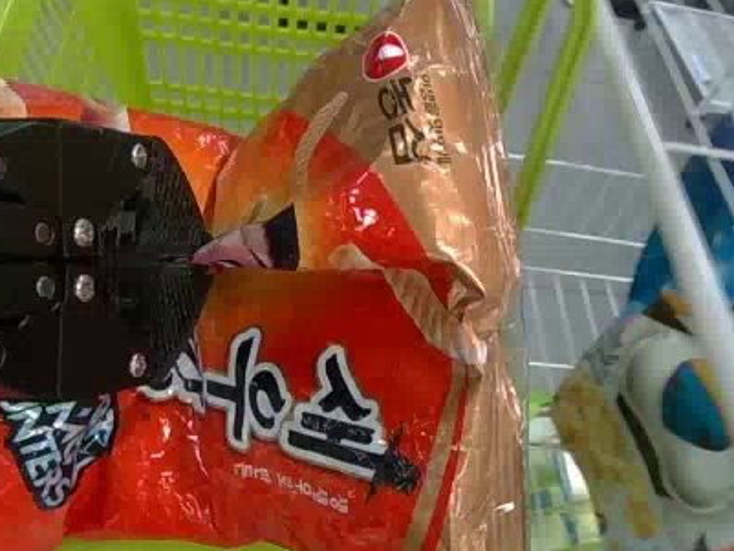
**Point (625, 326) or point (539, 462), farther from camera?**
point (539, 462)

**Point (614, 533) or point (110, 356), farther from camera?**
point (614, 533)

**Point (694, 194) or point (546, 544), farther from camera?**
point (546, 544)

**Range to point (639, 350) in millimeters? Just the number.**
428

